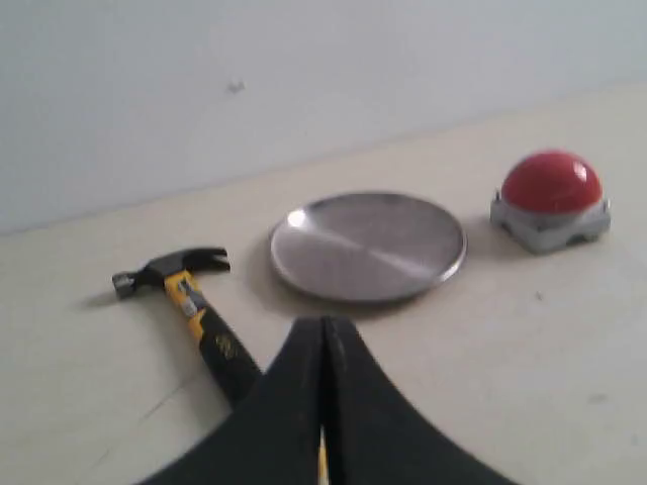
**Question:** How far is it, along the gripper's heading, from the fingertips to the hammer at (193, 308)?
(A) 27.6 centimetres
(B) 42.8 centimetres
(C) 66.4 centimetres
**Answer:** A

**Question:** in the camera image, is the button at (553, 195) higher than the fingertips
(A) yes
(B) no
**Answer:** A

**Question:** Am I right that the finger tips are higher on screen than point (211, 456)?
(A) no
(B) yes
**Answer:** B

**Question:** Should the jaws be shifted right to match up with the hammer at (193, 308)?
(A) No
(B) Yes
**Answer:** A

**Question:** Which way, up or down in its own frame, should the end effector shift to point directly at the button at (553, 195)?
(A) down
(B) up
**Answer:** A

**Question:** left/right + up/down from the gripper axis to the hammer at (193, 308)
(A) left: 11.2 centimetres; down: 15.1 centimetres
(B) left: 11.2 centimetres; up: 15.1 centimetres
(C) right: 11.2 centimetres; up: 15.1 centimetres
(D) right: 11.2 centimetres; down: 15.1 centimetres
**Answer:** A

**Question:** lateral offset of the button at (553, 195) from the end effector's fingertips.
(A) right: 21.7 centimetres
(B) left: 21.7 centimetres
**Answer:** A

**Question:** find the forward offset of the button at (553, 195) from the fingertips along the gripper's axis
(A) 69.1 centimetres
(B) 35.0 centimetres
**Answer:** B

